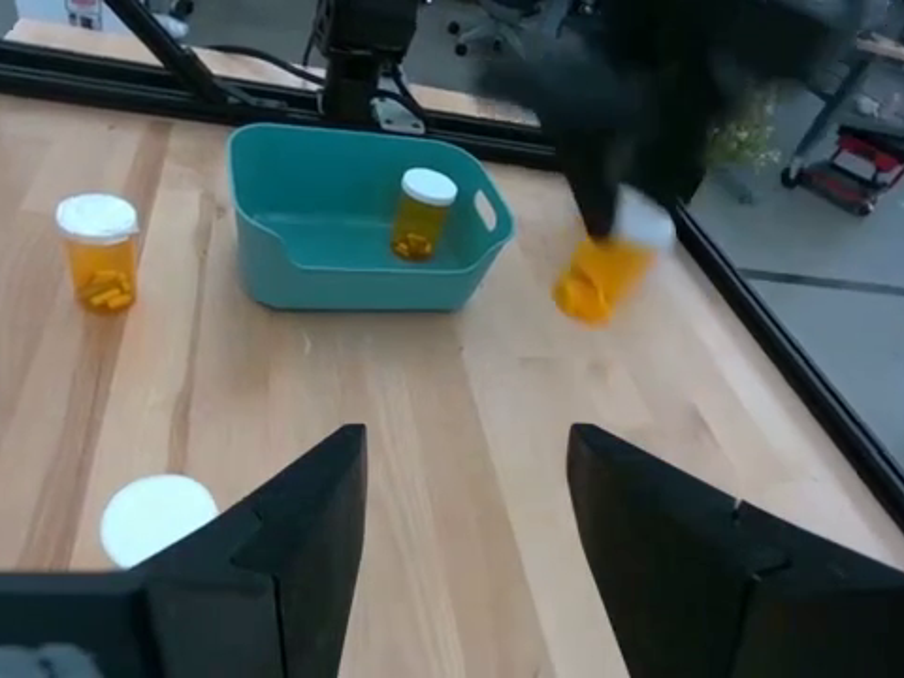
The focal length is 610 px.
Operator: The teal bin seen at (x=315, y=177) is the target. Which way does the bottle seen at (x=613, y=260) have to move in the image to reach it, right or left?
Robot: left
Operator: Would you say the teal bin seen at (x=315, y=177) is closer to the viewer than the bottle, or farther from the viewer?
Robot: farther
